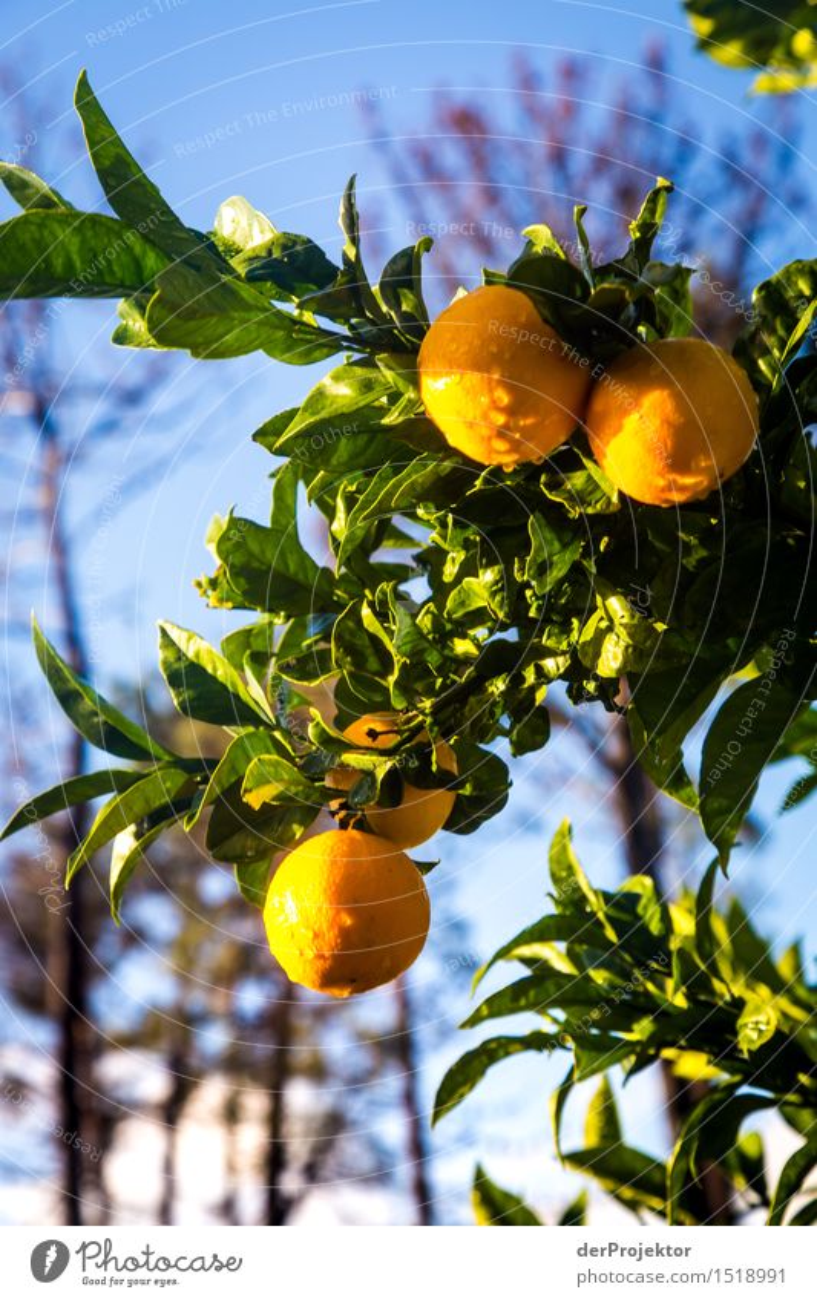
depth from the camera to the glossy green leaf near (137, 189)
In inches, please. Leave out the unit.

30.6

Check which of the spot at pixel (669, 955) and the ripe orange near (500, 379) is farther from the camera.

spot at pixel (669, 955)

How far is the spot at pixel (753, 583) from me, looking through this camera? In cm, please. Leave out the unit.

82.7

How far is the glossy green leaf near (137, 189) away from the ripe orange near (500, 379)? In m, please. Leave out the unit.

0.175

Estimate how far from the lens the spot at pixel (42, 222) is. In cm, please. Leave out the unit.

76.8

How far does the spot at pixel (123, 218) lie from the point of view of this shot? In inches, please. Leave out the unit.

30.9

